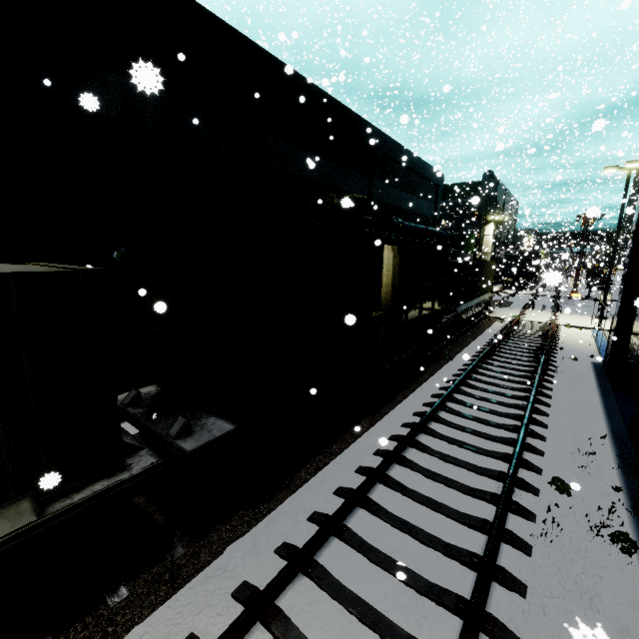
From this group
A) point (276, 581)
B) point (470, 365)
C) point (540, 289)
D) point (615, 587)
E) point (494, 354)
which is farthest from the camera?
point (494, 354)

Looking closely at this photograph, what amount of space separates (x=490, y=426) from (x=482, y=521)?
3727mm

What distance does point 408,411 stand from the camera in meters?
9.23

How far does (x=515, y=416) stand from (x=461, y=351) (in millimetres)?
6950

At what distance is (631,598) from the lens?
169 inches

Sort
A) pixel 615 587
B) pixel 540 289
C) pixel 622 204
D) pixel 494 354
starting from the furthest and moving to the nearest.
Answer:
1. pixel 622 204
2. pixel 494 354
3. pixel 540 289
4. pixel 615 587

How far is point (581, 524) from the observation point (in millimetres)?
5457

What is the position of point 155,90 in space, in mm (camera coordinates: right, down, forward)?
(-755, -1053, 1469)

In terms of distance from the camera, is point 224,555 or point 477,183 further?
point 477,183

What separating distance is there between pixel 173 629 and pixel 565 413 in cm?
1049

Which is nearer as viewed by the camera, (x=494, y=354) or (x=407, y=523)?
(x=407, y=523)

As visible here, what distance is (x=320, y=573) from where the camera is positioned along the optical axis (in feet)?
14.2

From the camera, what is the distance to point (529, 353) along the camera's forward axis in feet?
48.7

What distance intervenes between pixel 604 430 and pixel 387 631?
27.4ft

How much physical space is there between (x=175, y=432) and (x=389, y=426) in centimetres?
543

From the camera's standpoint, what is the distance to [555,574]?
14.9 feet

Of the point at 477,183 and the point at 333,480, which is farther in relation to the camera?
the point at 477,183

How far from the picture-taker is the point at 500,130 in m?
9.77

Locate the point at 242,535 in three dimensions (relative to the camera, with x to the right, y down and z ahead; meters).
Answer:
(-1.25, 3.48, 5.14)

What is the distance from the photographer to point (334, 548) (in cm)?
479

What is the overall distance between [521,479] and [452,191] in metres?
49.4

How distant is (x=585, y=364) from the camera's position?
13.8 meters

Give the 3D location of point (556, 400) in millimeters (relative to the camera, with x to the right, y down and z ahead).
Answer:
(7468, 2563, 10062)
